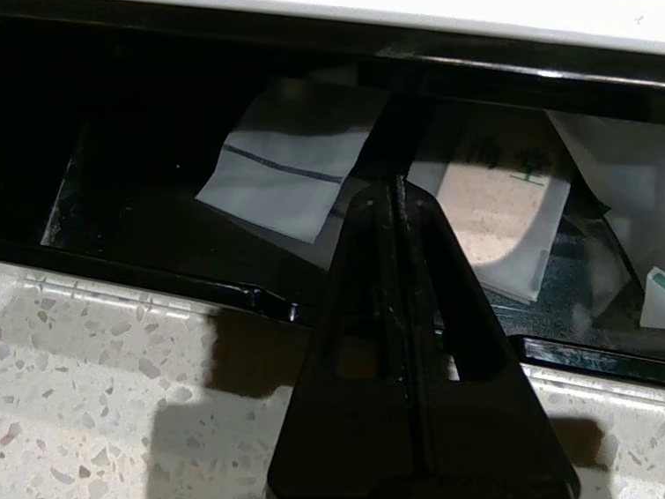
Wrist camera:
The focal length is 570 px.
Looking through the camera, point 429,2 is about 9.7 cm away.
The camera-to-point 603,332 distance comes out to 13.5 cm.
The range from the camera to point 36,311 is 16.4 cm.
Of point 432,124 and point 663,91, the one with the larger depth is point 432,124.
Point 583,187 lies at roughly 13.6 cm from the camera.
